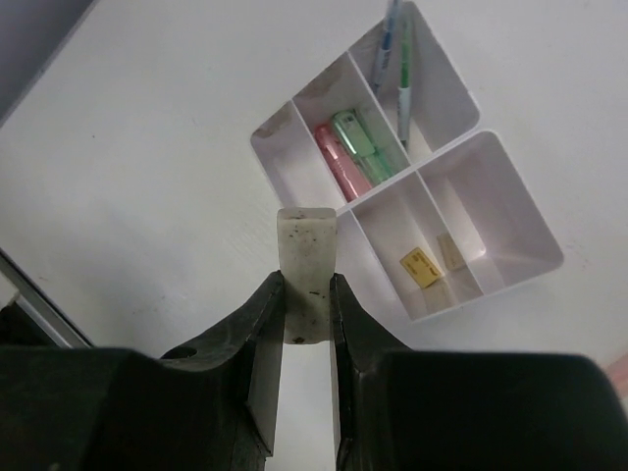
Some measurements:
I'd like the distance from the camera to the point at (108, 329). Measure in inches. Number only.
15.7
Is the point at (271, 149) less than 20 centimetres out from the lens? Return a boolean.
false
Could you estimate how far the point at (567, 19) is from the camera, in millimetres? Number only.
356
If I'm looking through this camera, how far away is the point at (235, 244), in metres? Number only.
0.385
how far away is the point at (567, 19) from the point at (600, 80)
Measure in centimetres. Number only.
6.6
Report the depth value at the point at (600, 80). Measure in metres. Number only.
0.350
